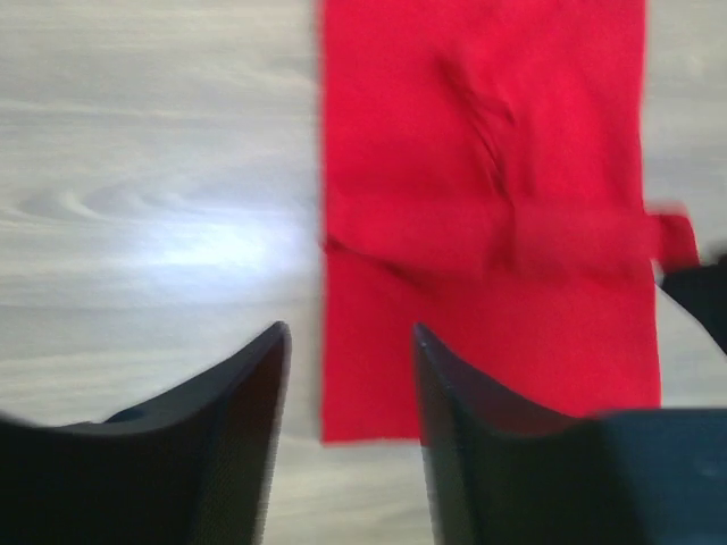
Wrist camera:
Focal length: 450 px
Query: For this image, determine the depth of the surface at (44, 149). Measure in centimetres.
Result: It's roughly 25.0 centimetres from the lens.
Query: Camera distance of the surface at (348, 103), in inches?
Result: The depth is 10.6 inches.
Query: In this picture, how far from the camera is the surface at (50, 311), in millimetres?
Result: Looks like 254 millimetres.
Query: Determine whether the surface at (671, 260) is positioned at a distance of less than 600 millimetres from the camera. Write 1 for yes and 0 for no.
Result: 1
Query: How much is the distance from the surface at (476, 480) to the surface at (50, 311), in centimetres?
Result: The distance is about 27.5 centimetres.
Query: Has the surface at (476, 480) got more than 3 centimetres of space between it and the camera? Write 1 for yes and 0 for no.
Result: 1
